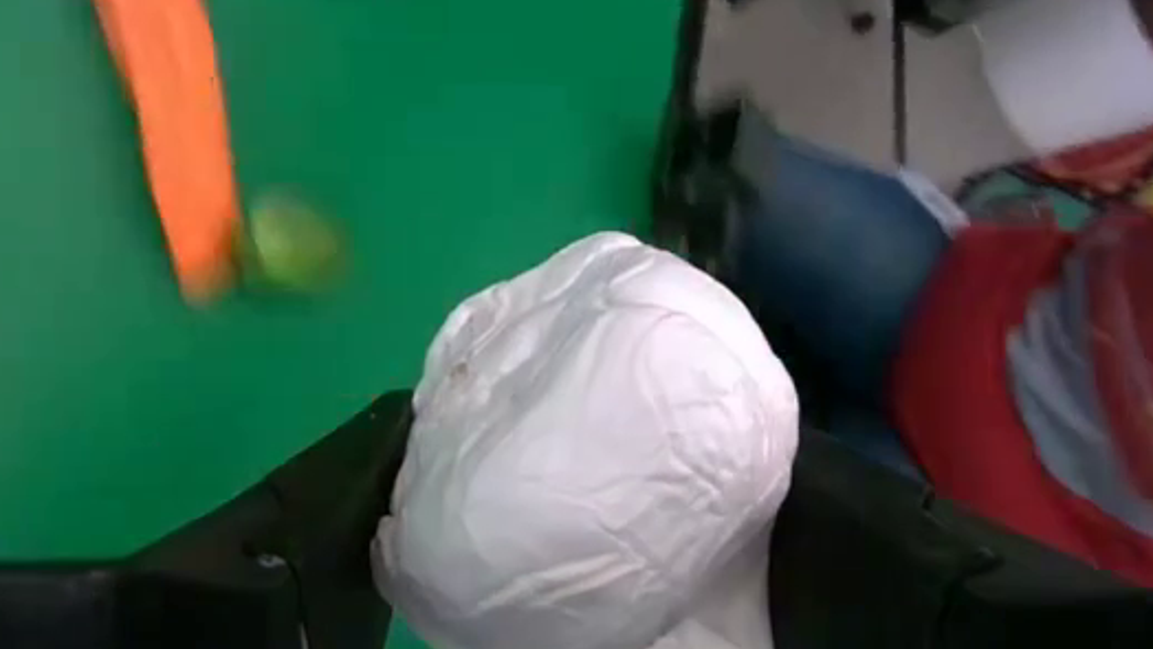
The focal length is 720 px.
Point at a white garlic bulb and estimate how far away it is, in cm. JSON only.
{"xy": [588, 449], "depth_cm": 7.6}
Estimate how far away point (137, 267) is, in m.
0.224
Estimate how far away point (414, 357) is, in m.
0.276
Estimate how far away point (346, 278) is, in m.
0.265
